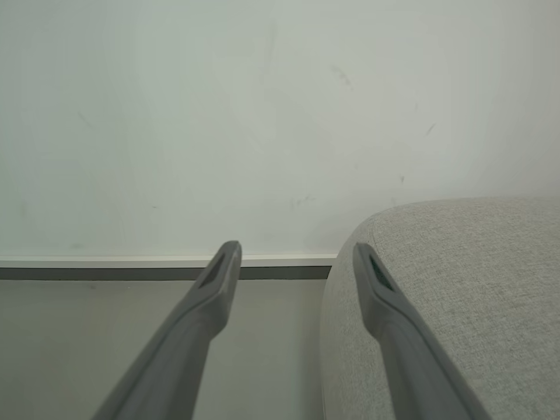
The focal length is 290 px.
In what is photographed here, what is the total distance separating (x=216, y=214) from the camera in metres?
0.578

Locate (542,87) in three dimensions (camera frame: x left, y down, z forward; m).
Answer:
(-0.417, -0.197, 0.425)

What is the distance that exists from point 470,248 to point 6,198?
2.536ft

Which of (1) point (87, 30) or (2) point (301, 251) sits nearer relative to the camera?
(1) point (87, 30)

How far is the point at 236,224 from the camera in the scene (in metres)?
0.590

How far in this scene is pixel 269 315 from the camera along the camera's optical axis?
0.565 metres

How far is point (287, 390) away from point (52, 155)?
56.9 centimetres

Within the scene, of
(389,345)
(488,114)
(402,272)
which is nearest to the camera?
(389,345)

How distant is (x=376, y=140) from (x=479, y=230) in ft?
0.976

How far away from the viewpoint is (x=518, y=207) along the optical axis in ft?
0.813

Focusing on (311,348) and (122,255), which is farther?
(122,255)

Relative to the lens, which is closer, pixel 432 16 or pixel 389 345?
pixel 389 345

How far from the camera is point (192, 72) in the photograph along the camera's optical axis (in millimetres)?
451

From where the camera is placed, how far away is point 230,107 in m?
0.474

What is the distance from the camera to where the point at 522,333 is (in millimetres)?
142

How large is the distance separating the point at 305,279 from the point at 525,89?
1.745 feet

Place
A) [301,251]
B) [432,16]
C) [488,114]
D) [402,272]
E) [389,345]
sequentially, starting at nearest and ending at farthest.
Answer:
[389,345]
[402,272]
[432,16]
[488,114]
[301,251]

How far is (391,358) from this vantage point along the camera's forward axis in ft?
0.225

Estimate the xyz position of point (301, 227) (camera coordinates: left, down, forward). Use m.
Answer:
(-0.043, 0.037, 0.587)

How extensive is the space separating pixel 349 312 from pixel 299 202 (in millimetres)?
338

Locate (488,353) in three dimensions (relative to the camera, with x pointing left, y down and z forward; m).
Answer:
(-0.114, 0.078, 0.141)

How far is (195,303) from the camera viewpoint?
7.9cm

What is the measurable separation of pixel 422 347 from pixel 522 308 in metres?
0.146
